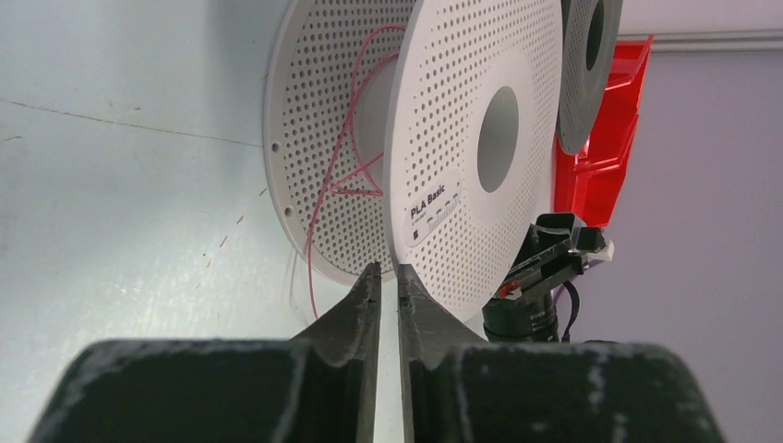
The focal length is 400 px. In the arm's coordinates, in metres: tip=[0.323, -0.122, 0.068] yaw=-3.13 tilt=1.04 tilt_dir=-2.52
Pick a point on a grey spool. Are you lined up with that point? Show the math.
Grey spool: pixel (580, 50)
Where the gripper would land, going straight down: (280, 236)
Error right in the picture ≈ 0.235 m
Error up in the picture ≈ 0.087 m
Picture right, in the arm's axes = (cos(yaw), sin(yaw)) = (cos(-3.13), sin(-3.13)) = (-1.000, -0.012)
Picture up, in the arm's axes = (-sin(yaw), cos(yaw)) = (0.012, -1.000)
Move = error right × picture right + error up × picture up = 0.235 × (-1.000, -0.012) + 0.087 × (0.012, -1.000) = (-0.234, -0.090) m
Target = tip + move = (0.323, -0.122) + (-0.234, -0.090) = (0.089, -0.212) m
Distance to move = √((-0.234)² + (-0.090)²) = 0.251 m
Lined up (within 0.02 m)? 0.251 ≥ 0.02, so no
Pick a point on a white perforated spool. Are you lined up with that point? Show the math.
White perforated spool: pixel (482, 45)
Where the gripper would land, going straight down: (280, 236)
Error right in the picture ≈ 0.059 m
Error up in the picture ≈ 0.080 m
Picture right, in the arm's axes = (cos(yaw), sin(yaw)) = (cos(-3.13), sin(-3.13)) = (-1.000, -0.012)
Picture up, in the arm's axes = (-sin(yaw), cos(yaw)) = (0.012, -1.000)
Move = error right × picture right + error up × picture up = 0.059 × (-1.000, -0.012) + 0.080 × (0.012, -1.000) = (-0.058, -0.081) m
Target = tip + move = (0.323, -0.122) + (-0.058, -0.081) = (0.265, -0.203) m
Distance to move = √((-0.058)² + (-0.081)²) = 0.100 m
Lined up (within 0.02 m)? 0.100 ≥ 0.02, so no
